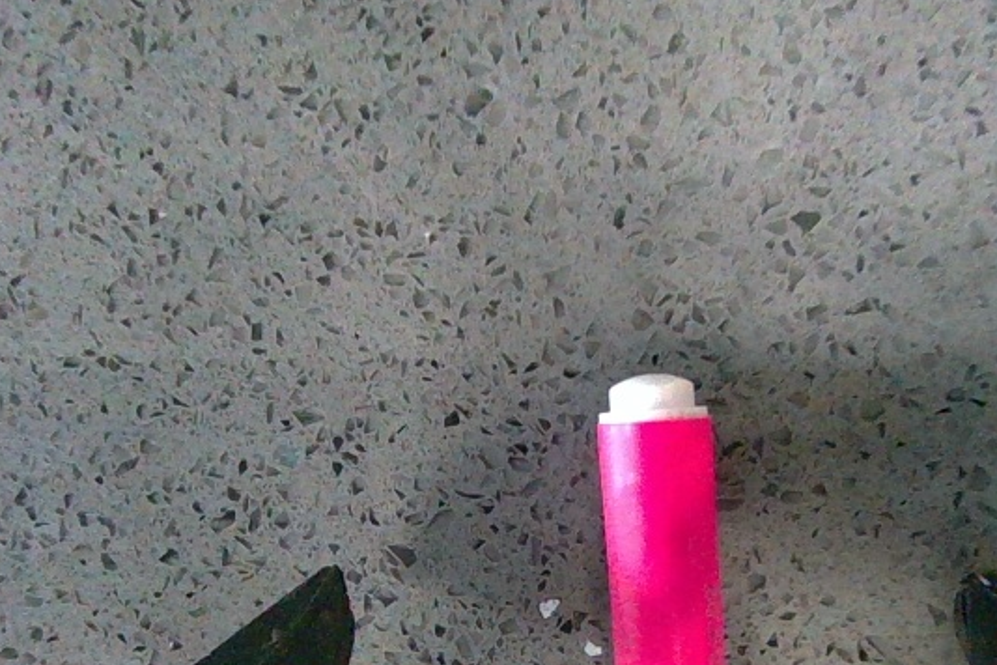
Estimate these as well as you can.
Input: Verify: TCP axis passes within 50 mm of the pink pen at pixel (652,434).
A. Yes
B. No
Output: A
